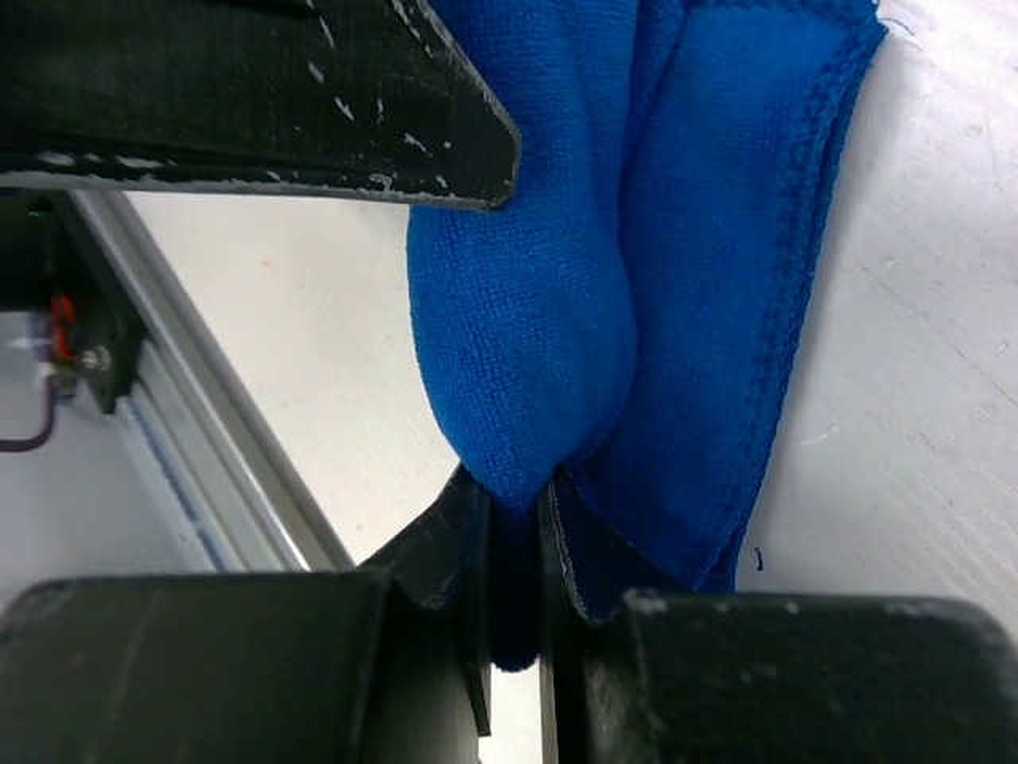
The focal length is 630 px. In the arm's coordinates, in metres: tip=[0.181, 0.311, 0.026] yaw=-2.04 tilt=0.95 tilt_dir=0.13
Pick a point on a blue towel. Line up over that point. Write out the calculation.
Blue towel: pixel (610, 322)
Spot straight below the gripper: (559, 453)
Offset right in the image ≈ 0.029 m
Offset up in the image ≈ 0.035 m
Image right, in the arm's axes = (cos(yaw), sin(yaw)) = (cos(-2.04), sin(-2.04)) = (-0.452, -0.892)
Image up, in the arm's axes = (-sin(yaw), cos(yaw)) = (0.892, -0.452)
Move = offset right × image right + offset up × image up = 0.029 × (-0.452, -0.892) + 0.035 × (0.892, -0.452) = (0.018, -0.042) m
Target = tip + move = (0.181, 0.311) + (0.018, -0.042) = (0.199, 0.269) m
Length of the move = √(0.018² + (-0.042)²) = 0.046 m
Lined up before the move (within 0.02 m)? 0.046 ≥ 0.02, so no
